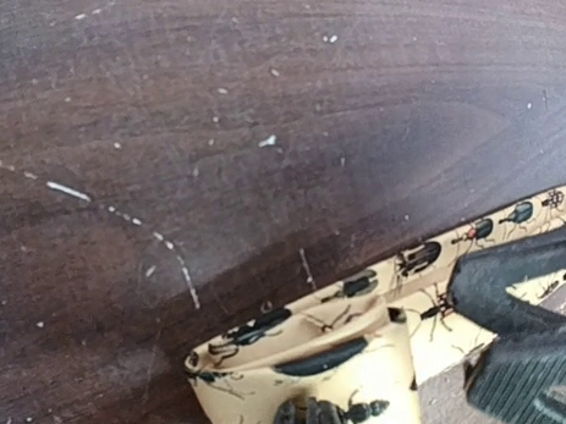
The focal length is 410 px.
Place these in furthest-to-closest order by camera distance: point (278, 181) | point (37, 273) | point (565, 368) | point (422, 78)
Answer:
1. point (422, 78)
2. point (278, 181)
3. point (37, 273)
4. point (565, 368)

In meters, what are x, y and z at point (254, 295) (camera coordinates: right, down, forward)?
(-0.008, 0.025, 0.121)

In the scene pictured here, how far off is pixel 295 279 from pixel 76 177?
0.072 metres

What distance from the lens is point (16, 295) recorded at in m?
0.092

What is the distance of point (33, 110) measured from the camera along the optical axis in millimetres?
96

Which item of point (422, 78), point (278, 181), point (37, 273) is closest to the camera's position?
point (37, 273)

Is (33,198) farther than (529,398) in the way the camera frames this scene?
Yes

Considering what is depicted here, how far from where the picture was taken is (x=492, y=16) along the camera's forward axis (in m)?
0.186

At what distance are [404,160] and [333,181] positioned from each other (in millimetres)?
34

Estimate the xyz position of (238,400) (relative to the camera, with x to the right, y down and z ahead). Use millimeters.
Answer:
(-11, 47, 95)

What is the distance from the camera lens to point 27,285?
0.094m

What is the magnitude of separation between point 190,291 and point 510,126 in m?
0.171

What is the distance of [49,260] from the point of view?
9.7 centimetres

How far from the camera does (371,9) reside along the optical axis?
0.148 meters

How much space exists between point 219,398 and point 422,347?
0.076 meters

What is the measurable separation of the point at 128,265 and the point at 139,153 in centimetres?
3.1

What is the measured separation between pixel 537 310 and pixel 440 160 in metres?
0.075

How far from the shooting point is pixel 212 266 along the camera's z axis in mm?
116

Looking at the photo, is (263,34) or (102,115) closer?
(102,115)

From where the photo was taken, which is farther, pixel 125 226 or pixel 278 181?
pixel 278 181

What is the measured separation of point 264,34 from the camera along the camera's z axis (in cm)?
12.7

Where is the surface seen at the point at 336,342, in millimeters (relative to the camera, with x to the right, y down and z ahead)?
(13, 32, 98)

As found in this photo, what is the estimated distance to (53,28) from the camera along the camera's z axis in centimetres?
9.8
